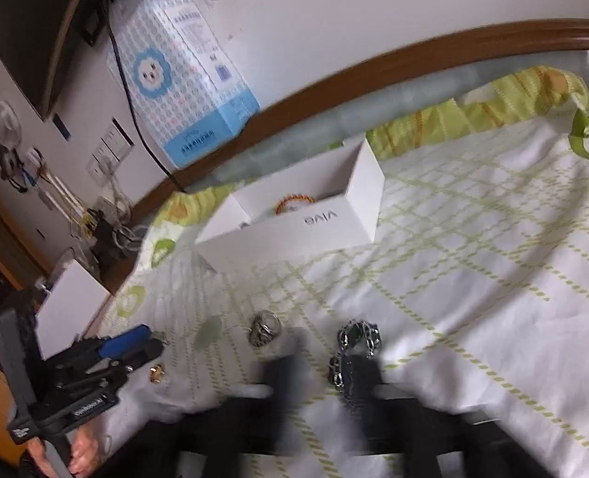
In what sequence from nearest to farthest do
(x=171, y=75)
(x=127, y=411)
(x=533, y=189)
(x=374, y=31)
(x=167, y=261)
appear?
(x=533, y=189) → (x=127, y=411) → (x=374, y=31) → (x=171, y=75) → (x=167, y=261)

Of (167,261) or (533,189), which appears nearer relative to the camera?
(533,189)

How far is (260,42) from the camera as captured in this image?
33.5 centimetres

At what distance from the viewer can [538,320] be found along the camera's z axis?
92 millimetres

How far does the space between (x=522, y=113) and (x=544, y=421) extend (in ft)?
0.948

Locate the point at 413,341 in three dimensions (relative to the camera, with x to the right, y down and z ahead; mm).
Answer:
(62, 53, 133)

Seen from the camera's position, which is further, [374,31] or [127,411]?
[374,31]

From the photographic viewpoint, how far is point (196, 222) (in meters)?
0.508

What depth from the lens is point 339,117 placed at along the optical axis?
37.8cm

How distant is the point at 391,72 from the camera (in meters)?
0.279

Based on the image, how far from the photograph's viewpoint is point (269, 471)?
0.116m

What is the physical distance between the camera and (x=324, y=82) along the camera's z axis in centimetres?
32.2

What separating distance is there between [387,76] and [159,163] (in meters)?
0.388

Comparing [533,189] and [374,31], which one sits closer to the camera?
[533,189]

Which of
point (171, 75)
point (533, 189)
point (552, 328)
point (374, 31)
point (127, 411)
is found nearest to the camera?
point (552, 328)

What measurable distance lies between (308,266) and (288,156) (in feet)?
0.815

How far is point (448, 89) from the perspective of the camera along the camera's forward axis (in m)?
0.291

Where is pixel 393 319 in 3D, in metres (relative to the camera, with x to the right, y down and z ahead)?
(0.056, 0.045, 0.151)

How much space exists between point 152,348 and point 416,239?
23.4cm

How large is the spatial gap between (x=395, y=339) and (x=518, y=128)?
0.803 ft

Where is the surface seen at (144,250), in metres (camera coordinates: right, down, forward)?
(-0.276, 0.015, 0.475)

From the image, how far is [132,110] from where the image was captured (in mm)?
377
